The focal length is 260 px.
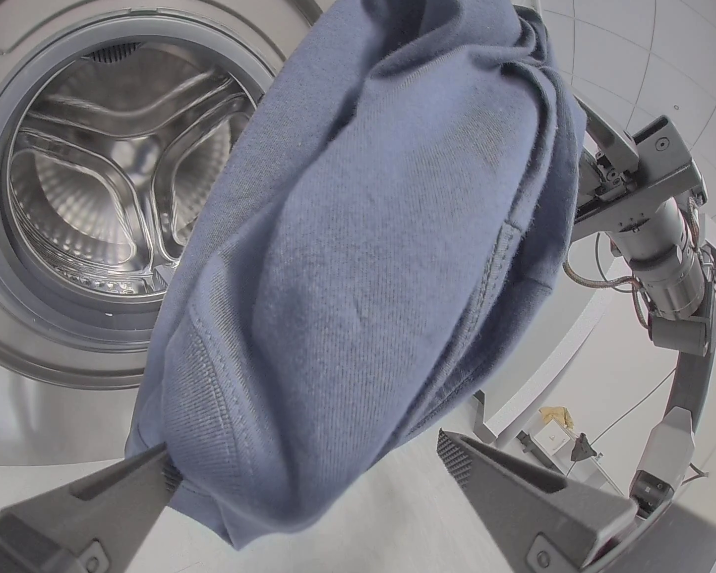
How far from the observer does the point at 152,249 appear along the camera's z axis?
1.396 ft

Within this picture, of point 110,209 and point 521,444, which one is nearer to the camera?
point 110,209

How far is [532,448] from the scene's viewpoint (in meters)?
1.885

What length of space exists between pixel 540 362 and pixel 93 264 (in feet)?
6.839

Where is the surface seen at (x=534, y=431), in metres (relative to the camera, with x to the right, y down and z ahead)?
(1.685, 1.283, 1.963)

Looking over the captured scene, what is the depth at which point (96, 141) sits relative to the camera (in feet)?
0.832

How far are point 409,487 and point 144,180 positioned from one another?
1124 mm

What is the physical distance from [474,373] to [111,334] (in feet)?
1.058

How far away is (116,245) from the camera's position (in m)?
0.361

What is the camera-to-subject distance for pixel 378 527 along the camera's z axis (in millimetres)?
520

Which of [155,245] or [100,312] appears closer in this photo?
[100,312]

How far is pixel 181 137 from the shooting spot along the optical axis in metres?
0.353

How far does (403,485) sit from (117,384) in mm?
887

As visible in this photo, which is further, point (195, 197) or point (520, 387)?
point (520, 387)

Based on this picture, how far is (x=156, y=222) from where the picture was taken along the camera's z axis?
15.81 inches

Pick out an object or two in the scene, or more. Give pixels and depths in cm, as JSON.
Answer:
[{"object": "drum", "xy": [94, 176], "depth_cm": 27.8}]

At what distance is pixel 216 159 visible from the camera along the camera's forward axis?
438mm

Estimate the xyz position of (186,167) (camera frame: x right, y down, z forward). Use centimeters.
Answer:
(-31.3, -23.3, 39.5)
